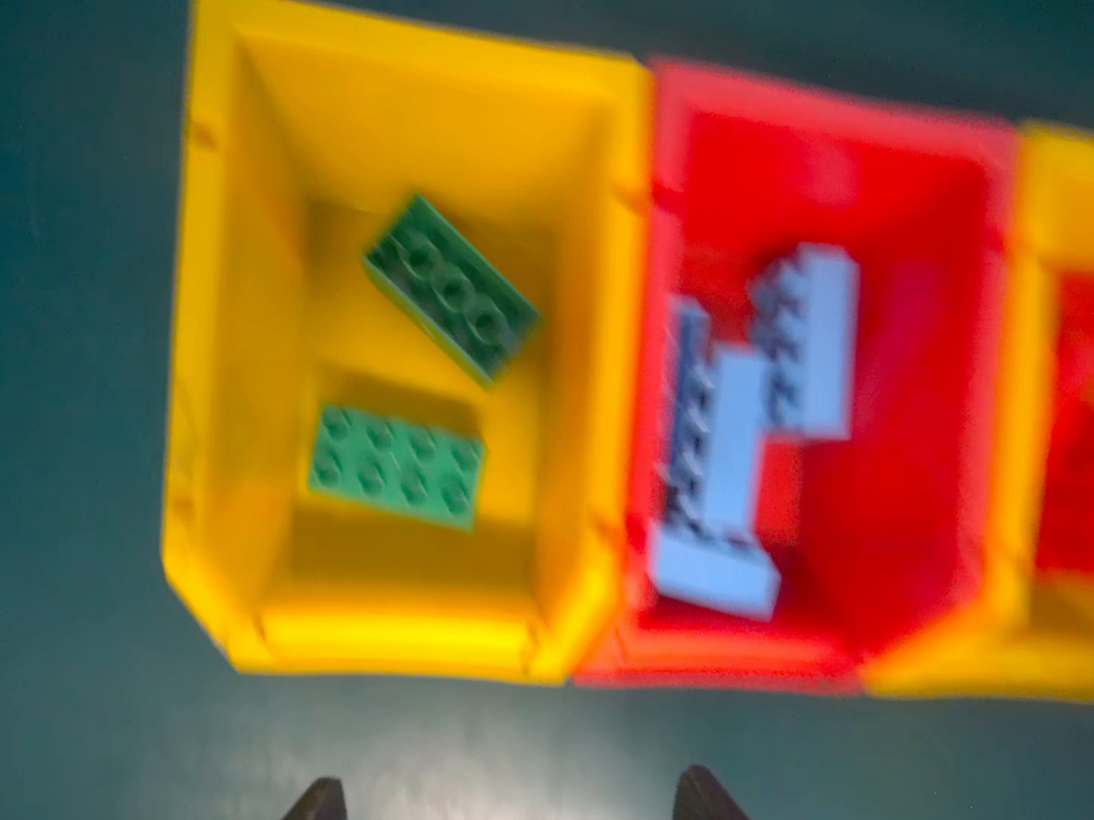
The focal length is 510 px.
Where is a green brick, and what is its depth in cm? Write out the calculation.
Position in the image: (429, 269)
Endpoints: (389, 232), (516, 352)
Span in the image = √((516 - 389)² + (352 - 232)²) = 175 px
Real span ≈ 6.7 cm
Distance = focal length × real span / span in the image = 510 × 6.7 / 175 = 19.5 cm
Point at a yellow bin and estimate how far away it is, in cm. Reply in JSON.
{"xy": [341, 109], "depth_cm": 16.4}
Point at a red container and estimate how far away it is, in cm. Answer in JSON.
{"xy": [785, 164], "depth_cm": 17.7}
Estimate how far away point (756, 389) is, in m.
0.197
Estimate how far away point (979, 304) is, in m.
0.166
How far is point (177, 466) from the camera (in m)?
0.137
